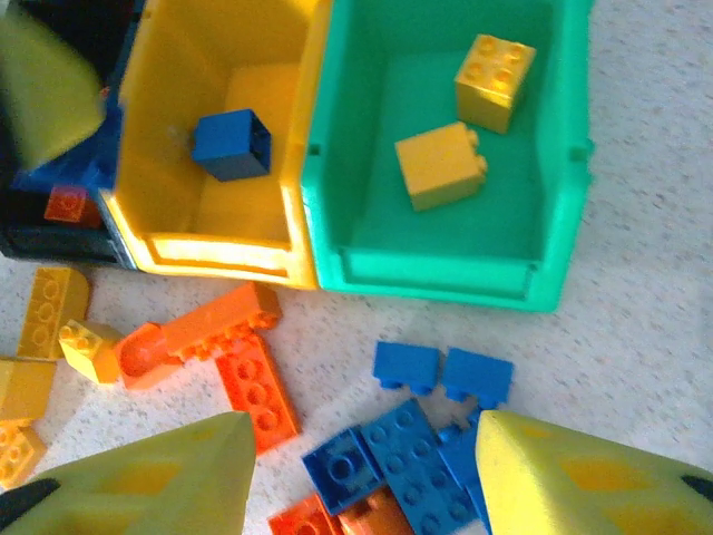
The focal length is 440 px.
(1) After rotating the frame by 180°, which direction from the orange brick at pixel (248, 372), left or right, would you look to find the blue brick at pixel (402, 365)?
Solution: Left
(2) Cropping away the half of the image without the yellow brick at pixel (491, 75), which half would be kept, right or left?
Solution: Right
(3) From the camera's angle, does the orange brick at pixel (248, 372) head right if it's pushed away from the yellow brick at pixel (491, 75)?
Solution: No
